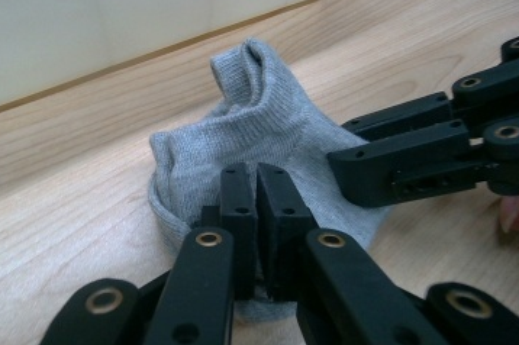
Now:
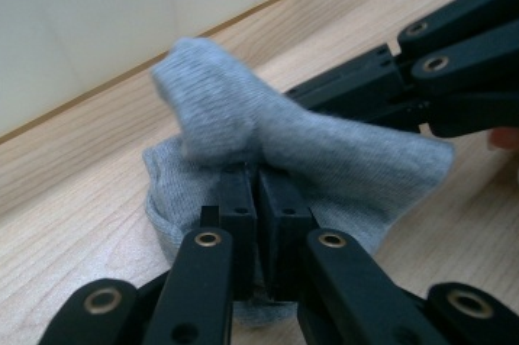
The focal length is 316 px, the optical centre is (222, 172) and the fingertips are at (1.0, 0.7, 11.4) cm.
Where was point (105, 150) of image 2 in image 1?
[129, 126]
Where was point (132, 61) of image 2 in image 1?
[163, 42]
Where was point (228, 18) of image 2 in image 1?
[259, 13]
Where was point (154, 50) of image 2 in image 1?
[185, 34]
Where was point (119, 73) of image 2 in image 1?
[148, 51]
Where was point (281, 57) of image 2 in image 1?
[307, 60]
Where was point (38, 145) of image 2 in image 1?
[59, 113]
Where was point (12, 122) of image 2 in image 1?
[35, 85]
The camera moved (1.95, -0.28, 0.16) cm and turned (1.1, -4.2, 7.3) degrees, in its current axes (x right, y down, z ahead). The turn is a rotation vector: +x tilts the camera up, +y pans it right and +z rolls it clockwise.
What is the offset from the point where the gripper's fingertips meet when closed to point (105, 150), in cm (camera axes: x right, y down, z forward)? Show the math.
Same point in image 1: (129, 126)
Lens distortion: small
Corrected for the turn = (129, 126) rotated by (-1.1, 4.2, -7.3) degrees = (149, 143)
Disparity in x = 149 - 105 = 44 px
Pixels from centre = 149 - 222 = -73 px
Depth = (focal length * move right - pixels from centre * move ahead) / disparity = (316 * 1.95 - (-73) * 0.16) / 44 = (616.2 - (-11.68)) / 44 = 627.88 / 44 = 14.3 cm
Right of the camera = (x - centre x) * depth / focal length = (105 - 222) * 14.3 / 316 = -5.3 cm
Down from the camera = (y - centre y) * depth / focal length = (150 - 172) * 14.3 / 316 = -1.0 cm
From the fingertips = (right, down, depth) - fingertips = (-5.3, -1.0, 14.3) - (1.0, 0.7, 11.4) = (-6.3, -1.7, 2.9) cm
Between the fingers? no
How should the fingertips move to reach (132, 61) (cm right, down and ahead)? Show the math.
Same point in image 1: (163, 42)
Lens distortion: small
Corrected for the turn = (163, 42) rotated by (-1.1, 4.2, -7.3) degrees = (172, 58)
Disparity in x = 172 - 132 = 40 px
Pixels from centre = 172 - 222 = -50 px
Depth = (focal length * move right - pixels from centre * move ahead) / disparity = (316 * 1.95 - (-50) * 0.16) / 40 = (616.2 - (-8)) / 40 = 624.2 / 40 = 15.6 cm
Right of the camera = (x - centre x) * depth / focal length = (132 - 222) * 15.6 / 316 = -4.4 cm
Down from the camera = (y - centre y) * depth / focal length = (61 - 172) * 15.6 / 316 = -5.5 cm
From the fingertips = (right, down, depth) - fingertips = (-4.4, -5.5, 15.6) - (1.0, 0.7, 11.4) = (-5.4, -6.2, 4.2) cm
Between the fingers? no
